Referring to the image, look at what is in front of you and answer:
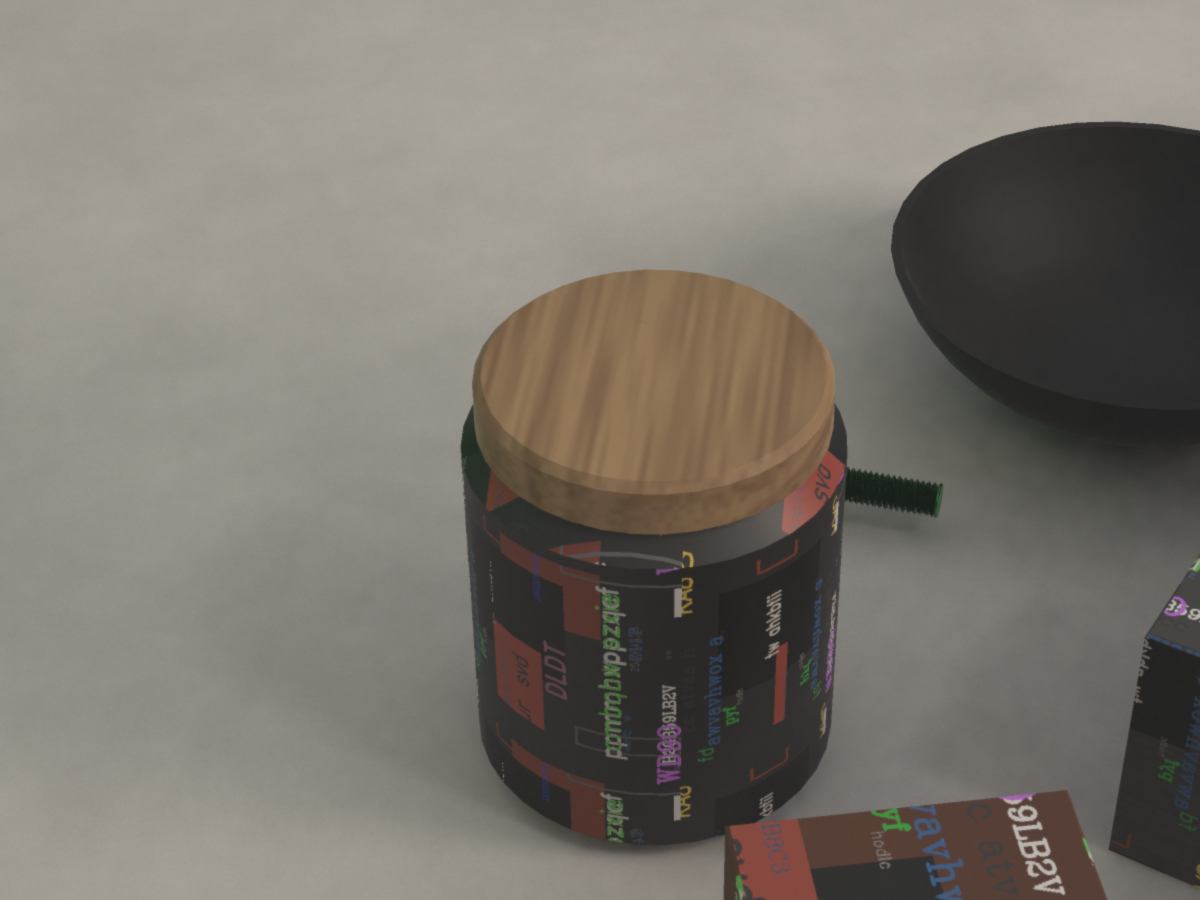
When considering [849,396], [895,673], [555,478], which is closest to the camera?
[555,478]

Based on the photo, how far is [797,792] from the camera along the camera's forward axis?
1.950ft

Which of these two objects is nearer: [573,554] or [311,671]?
[573,554]

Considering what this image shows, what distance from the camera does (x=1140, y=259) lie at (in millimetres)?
759

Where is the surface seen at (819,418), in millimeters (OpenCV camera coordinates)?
(48, -7, 535)

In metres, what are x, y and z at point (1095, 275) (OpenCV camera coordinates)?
(0.152, -0.054, 0.758)

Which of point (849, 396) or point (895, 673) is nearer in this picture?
point (895, 673)

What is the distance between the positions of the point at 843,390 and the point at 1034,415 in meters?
0.068

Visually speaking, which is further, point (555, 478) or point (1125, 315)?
point (1125, 315)

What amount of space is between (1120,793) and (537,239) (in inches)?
11.65

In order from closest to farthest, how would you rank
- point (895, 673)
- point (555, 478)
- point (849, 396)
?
1. point (555, 478)
2. point (895, 673)
3. point (849, 396)

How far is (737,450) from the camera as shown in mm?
525

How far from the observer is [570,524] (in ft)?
1.742

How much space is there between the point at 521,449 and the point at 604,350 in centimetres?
3.8

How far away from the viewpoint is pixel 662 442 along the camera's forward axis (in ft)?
1.732

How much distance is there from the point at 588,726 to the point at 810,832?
75 millimetres

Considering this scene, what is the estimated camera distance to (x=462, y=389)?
0.728 metres

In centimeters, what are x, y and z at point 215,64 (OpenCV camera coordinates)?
(-13.6, -13.7, 87.5)

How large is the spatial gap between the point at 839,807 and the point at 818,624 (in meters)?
0.058

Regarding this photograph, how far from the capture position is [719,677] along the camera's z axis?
550mm

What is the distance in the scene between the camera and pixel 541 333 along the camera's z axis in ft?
1.833

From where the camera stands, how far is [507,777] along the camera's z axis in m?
0.595

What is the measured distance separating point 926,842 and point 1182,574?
189 millimetres
